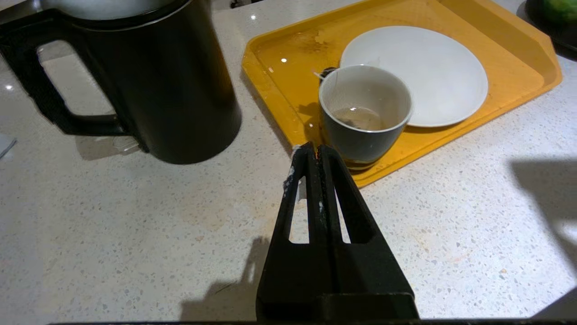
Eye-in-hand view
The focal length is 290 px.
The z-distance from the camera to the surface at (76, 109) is 17 inches.
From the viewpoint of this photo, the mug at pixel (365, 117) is 14 inches away.
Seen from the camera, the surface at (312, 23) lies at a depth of 19 inches.
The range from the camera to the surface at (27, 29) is 9 inches.
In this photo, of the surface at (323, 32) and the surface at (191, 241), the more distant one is the surface at (323, 32).
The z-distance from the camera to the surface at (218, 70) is 12 inches.
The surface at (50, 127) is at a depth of 16 inches.
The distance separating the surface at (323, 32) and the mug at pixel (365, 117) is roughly 9 inches.
